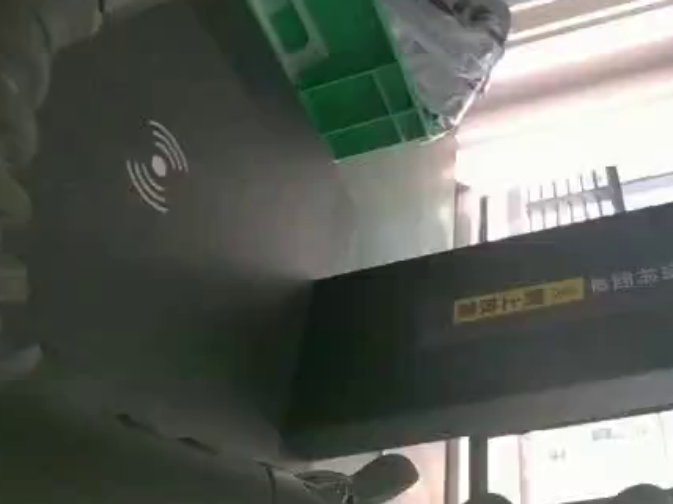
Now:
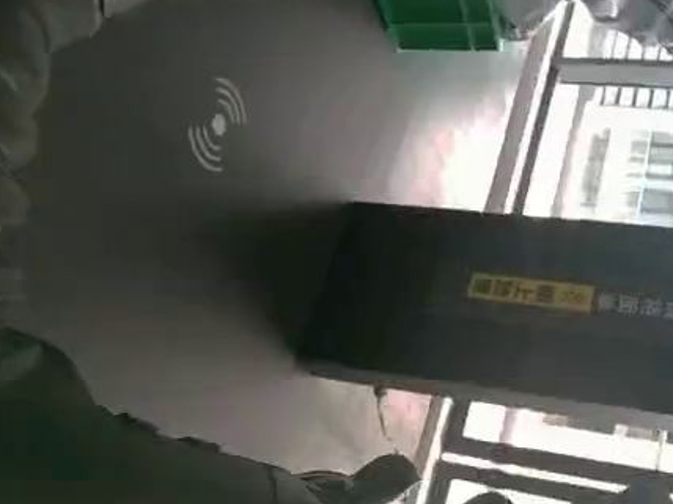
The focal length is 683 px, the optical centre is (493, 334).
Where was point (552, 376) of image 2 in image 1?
[565, 365]
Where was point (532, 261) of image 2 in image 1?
[511, 274]
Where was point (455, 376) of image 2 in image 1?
[461, 399]
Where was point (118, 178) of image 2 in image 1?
[61, 184]
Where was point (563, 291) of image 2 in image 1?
[552, 289]
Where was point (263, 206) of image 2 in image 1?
[223, 262]
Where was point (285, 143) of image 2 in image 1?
[237, 207]
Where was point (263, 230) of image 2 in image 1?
[226, 286]
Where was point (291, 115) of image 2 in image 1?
[239, 182]
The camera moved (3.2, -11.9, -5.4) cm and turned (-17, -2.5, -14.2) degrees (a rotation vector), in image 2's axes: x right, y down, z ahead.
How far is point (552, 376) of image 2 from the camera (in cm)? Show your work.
In image 1: (565, 365)
Lens distortion: small
Without the rotation = (565, 365) rotated by (17, 2.5, 14.2) degrees = (613, 182)
Shift in y = 182 - 376 = -194 px
Pixels from centre = 182 - 334 = -152 px
Depth = (focal length * move down - pixels from centre * move ahead) / shift = (683 * (-11.9) - (-152) * (-5.4)) / (-194) = (-8127.7 - 820.8) / (-194) = -8948.5 / (-194) = 46.1 cm
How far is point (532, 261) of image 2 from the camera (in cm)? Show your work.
In image 1: (511, 274)
Lens distortion: small
Without the rotation = (511, 274) rotated by (17, 2.5, 14.2) degrees = (585, 70)
Shift in y = 70 - 261 = -191 px
Pixels from centre = 70 - 334 = -264 px
Depth = (focal length * move down - pixels from centre * move ahead) / shift = (683 * (-11.9) - (-264) * (-5.4)) / (-191) = (-8127.7 - 1425.6) / (-191) = -9553.3 / (-191) = 50.0 cm
